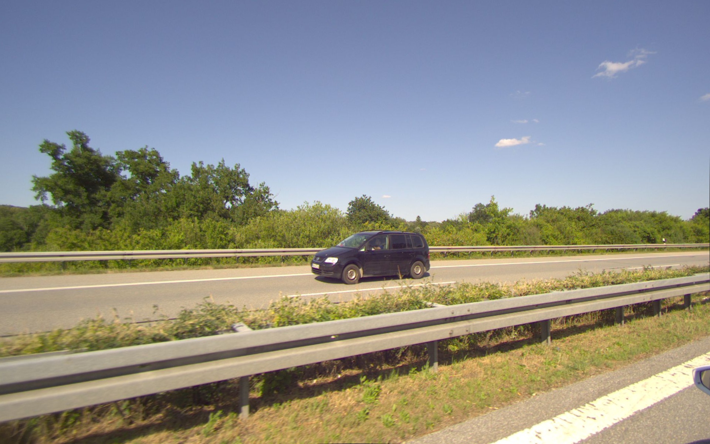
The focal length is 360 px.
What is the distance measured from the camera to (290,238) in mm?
21393

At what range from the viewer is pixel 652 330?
5.27 m

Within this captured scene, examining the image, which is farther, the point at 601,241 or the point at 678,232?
the point at 678,232

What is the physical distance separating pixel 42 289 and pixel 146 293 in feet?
8.98

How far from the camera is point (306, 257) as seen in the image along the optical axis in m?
20.6

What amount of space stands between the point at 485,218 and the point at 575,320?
1118 inches

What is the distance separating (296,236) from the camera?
21.7m

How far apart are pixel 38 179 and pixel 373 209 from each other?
44.2m

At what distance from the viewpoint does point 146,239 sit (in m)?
16.9

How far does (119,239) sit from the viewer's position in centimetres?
1619

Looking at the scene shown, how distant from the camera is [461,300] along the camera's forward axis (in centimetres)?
412

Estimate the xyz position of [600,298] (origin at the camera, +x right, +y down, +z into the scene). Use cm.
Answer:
(330, 97, 496)

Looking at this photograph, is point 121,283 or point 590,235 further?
point 590,235

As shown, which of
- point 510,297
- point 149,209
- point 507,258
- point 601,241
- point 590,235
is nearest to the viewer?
point 510,297

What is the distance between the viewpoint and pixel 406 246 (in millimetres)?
12652

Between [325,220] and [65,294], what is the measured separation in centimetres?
1421

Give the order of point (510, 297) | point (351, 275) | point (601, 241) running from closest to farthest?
point (510, 297), point (351, 275), point (601, 241)

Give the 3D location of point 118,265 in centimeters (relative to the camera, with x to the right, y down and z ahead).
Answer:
(-871, 144, 1326)

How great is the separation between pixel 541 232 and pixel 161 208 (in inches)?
1691

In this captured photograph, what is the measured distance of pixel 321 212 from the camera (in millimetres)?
22136

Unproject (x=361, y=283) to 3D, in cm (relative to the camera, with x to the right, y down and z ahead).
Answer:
(10, 173, 1108)

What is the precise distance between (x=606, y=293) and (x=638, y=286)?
107cm
